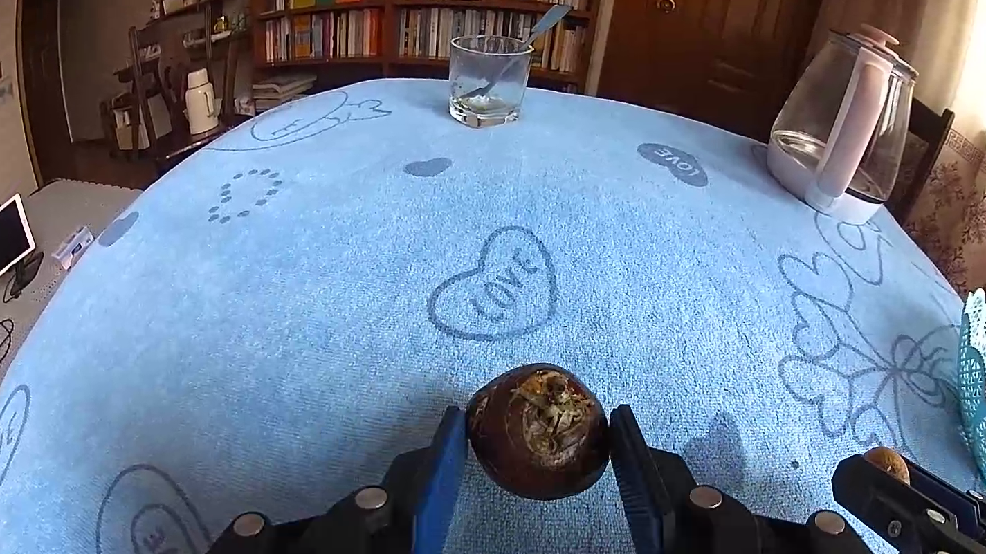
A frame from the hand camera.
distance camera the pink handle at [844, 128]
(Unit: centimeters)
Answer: Looks like 26.4 centimeters.
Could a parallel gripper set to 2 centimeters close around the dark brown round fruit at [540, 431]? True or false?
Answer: false
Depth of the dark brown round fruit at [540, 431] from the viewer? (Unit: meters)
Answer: Maybe 0.108 meters.
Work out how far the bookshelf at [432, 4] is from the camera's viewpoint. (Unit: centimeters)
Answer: Roughly 132.7 centimeters.
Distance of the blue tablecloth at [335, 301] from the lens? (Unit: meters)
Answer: About 0.181 meters from the camera.
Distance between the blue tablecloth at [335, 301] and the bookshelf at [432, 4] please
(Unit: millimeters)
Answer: About 1682 millimeters apart.
